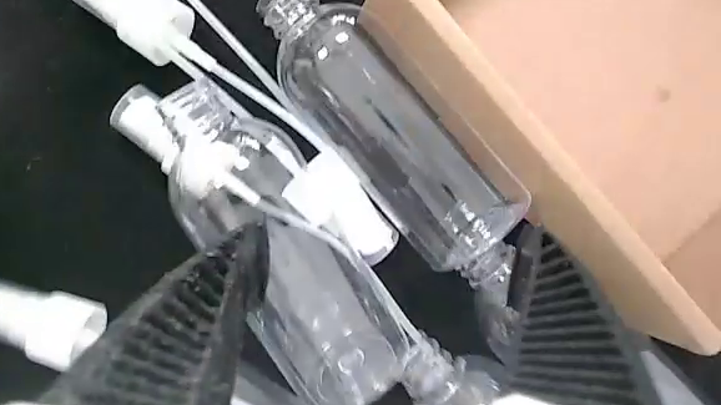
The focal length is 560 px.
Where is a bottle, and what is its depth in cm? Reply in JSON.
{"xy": [337, 77], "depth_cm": 18.8}
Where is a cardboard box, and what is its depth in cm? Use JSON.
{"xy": [550, 3], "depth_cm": 22.7}
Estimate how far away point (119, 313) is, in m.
0.208
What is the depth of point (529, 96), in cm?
22.4
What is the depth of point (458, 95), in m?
0.175
